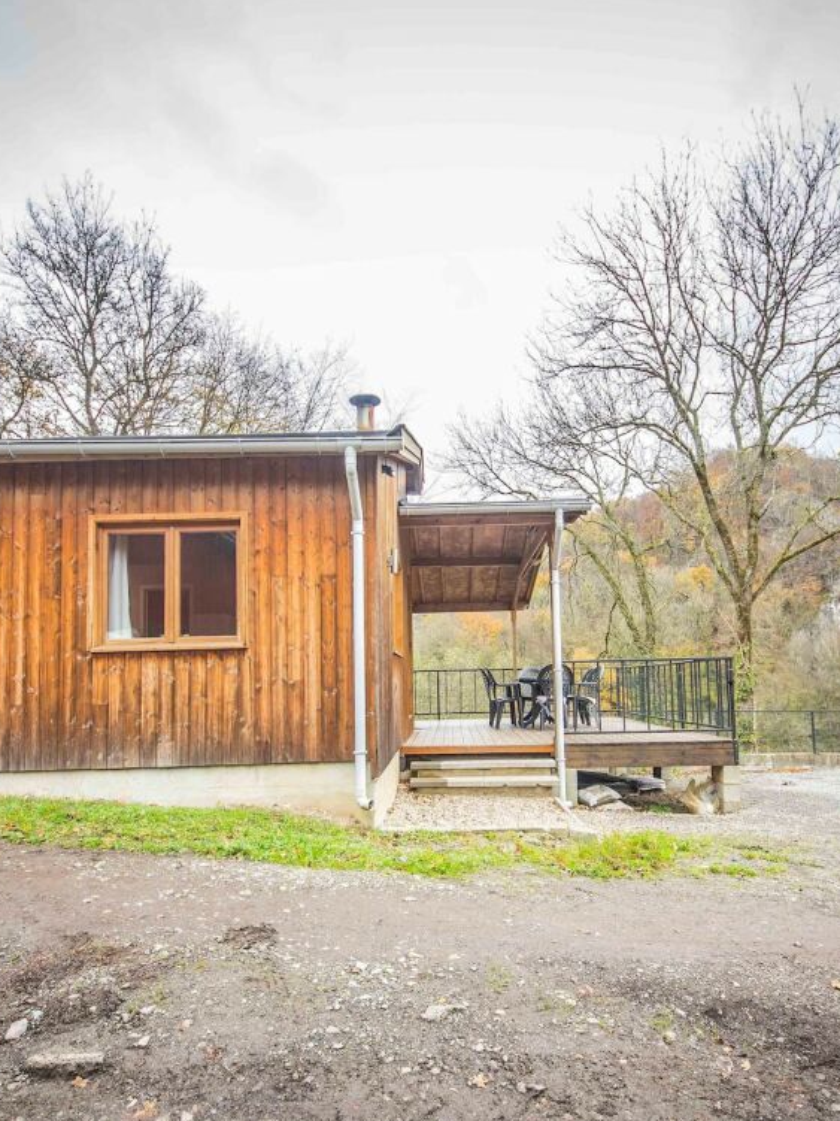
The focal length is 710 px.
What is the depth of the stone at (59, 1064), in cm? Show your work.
Opposite edges: (22, 1064), (107, 1064)
Physical span ≈ 31.4 cm
Span in the image = 107 - 22 = 85 px
Distance from the camera = focal length * physical span / span in the image = 710 * 31.4 / 85 = 262.3 cm
